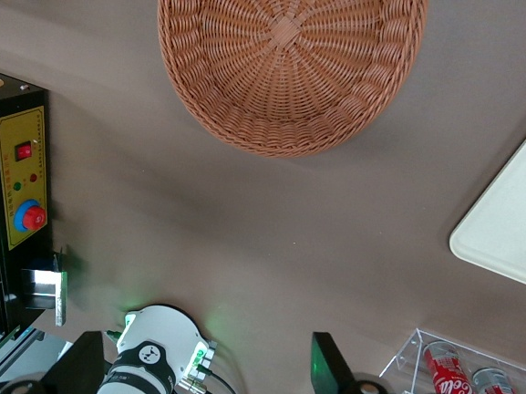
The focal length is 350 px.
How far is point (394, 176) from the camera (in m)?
0.490
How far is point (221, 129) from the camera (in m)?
0.458
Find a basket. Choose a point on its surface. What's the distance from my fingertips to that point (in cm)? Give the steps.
Where the fingertips would meet: pixel (210, 337), depth ≈ 16.3 cm
Basket: pixel (283, 77), depth ≈ 44.8 cm
Ahead = object depth - fingertip depth = 44.8 - 16.3 = 28.5 cm
Right of the fingertips ≈ 7.2 cm
Down from the fingertips ≈ -23.8 cm
Total distance = √(ahead² + right² + down²) = √(28.5² + 7.2² + (-23.8)²) = 37.8 cm
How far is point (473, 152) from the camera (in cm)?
45.2
